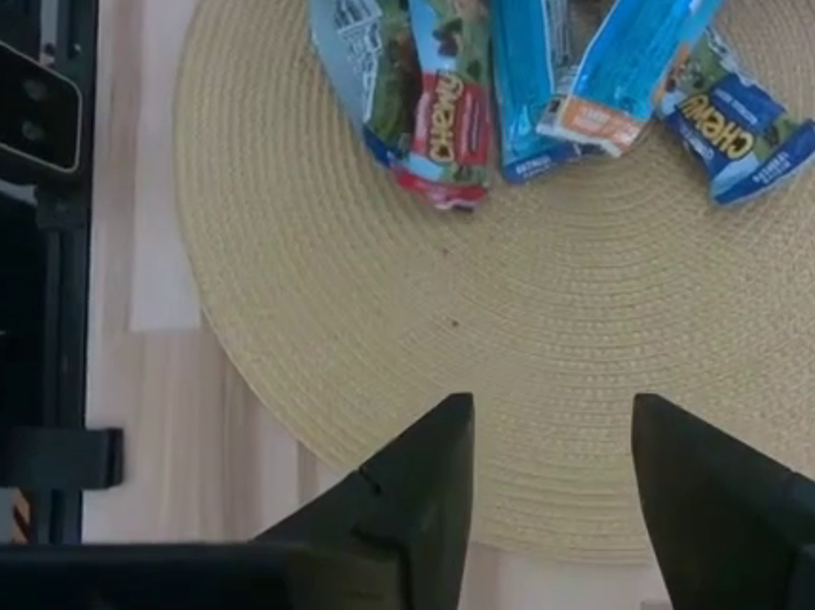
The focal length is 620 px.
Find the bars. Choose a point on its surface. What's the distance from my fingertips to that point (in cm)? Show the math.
Where the fingertips would meet: at (557, 418), depth ≈ 10.9 cm
Bars: at (618, 71), depth ≈ 21.2 cm
Forward = object depth − fingertip depth = 21.2 − 10.9 = 10.3 cm
Right of the fingertips ≈ 3.1 cm
Down from the fingertips ≈ -10.1 cm
Straight-line distance = √(forward² + right² + down²) = √(10.3² + 3.1² + (-10.1)²) = 14.8 cm
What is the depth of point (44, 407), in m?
0.27
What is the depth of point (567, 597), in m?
0.23
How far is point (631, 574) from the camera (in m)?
0.23
